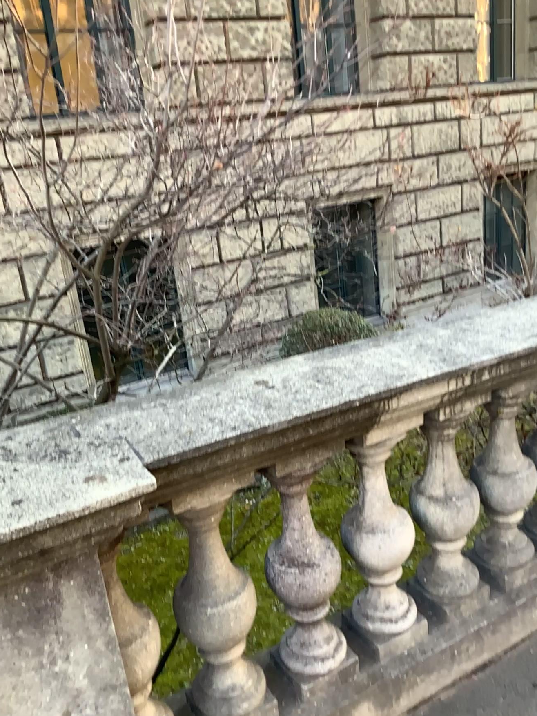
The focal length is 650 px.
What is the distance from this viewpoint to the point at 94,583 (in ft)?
4.07

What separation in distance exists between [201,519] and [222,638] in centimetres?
32

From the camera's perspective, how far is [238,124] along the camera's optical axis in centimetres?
188

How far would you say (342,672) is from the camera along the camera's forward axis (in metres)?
1.76

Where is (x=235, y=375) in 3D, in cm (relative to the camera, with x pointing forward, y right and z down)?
(158, -8, 4)

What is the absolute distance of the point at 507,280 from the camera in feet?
9.74

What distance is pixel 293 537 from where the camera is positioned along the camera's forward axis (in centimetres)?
168

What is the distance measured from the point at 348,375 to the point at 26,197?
1015mm

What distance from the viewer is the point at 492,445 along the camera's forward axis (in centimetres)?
200

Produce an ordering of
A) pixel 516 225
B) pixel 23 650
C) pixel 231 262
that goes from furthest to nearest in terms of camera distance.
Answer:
pixel 516 225 > pixel 231 262 > pixel 23 650

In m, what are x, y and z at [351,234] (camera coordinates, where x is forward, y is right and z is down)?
(2.36, 0.30, -0.45)

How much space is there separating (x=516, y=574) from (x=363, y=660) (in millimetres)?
619

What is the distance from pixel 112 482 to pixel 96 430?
197 mm

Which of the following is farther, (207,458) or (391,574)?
(391,574)

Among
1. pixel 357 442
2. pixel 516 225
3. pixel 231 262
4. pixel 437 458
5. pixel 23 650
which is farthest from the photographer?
pixel 516 225

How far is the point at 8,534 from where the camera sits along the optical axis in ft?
3.39

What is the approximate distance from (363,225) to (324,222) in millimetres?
147

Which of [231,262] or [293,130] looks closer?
[231,262]

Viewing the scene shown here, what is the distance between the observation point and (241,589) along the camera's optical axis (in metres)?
1.55

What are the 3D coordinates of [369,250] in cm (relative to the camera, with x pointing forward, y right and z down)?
(238, 37, -40)

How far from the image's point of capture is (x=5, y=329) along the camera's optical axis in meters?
2.14

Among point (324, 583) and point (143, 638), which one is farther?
point (324, 583)

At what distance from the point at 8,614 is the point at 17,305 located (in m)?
0.87
